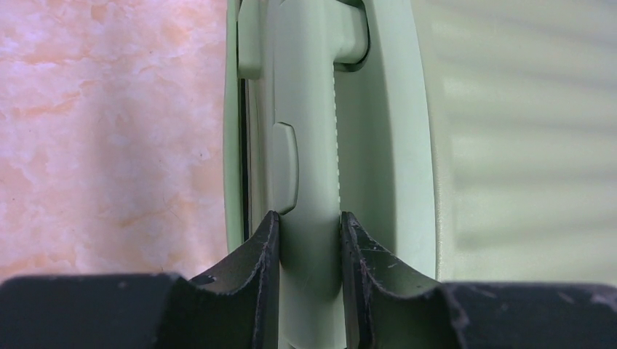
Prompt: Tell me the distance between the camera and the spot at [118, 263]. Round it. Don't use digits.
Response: Thirty-one centimetres

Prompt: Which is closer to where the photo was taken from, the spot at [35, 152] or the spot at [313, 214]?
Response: The spot at [313, 214]

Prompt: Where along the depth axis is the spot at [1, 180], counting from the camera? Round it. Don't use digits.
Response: Twenty-eight centimetres

